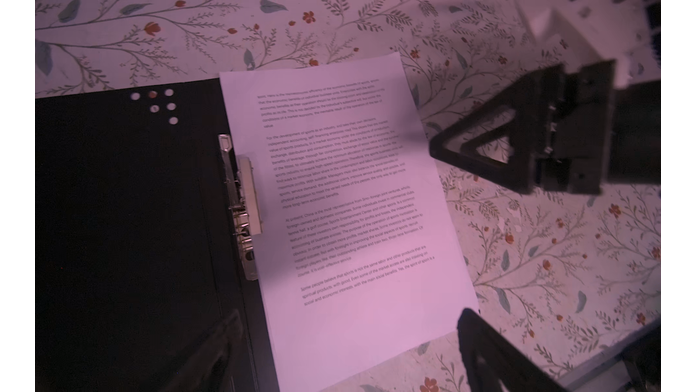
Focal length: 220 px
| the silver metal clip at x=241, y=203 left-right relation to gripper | left |
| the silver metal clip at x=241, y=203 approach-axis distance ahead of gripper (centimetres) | 12.4 |
